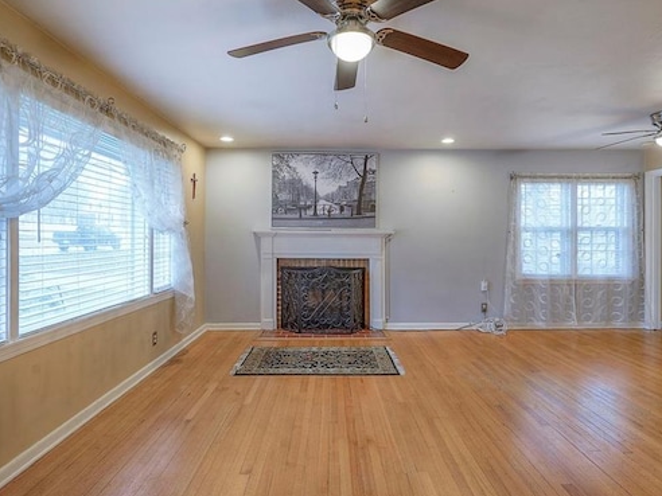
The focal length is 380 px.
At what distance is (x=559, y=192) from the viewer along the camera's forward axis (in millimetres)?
4840

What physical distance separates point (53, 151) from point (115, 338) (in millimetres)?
1427

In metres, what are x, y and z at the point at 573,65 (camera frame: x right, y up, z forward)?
(1.60, 1.20, 2.50)

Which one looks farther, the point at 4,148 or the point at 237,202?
the point at 237,202

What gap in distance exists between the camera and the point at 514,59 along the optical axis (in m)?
2.42

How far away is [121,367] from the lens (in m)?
2.97

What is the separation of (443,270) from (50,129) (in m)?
4.19

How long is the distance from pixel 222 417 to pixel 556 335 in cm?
402

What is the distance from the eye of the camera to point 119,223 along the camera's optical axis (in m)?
2.98

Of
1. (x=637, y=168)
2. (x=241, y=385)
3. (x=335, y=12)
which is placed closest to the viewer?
(x=335, y=12)

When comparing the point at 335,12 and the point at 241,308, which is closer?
the point at 335,12

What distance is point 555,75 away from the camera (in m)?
2.66

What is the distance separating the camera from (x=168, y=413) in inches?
103

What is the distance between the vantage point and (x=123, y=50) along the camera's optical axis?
93.1 inches

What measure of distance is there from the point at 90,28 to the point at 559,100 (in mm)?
3326

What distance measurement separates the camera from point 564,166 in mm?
4850

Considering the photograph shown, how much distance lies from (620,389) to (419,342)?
190 centimetres

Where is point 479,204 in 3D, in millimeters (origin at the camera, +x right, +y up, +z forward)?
(1927, 552, 4914)

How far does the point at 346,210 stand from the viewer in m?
4.85

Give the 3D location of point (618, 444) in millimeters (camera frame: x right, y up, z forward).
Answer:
(1658, -1133, 2150)

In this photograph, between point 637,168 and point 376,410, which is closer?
point 376,410

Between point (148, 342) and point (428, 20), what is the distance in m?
3.22

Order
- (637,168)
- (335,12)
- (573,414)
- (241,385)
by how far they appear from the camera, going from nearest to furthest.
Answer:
(335,12) → (573,414) → (241,385) → (637,168)
